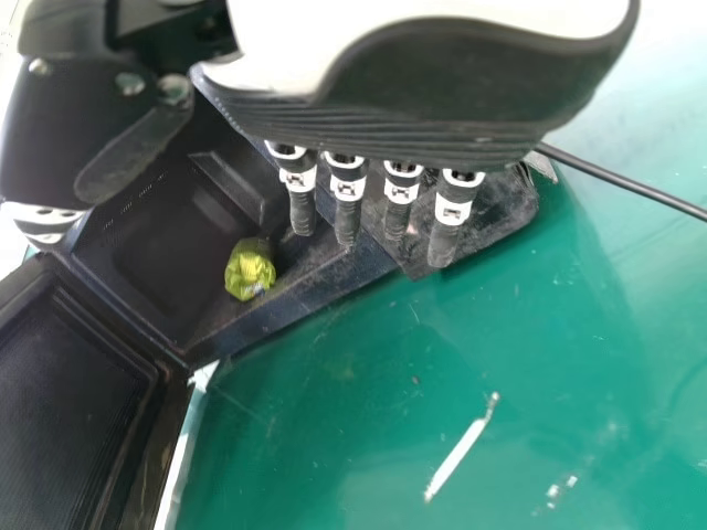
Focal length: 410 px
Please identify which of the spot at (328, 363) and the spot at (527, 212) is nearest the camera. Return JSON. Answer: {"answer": "spot at (527, 212)"}
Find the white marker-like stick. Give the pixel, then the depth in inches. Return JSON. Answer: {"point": [461, 446], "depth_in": 7.2}
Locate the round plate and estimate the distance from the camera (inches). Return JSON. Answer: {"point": null, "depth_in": null}
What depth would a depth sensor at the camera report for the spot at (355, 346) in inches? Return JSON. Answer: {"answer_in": 12.2}
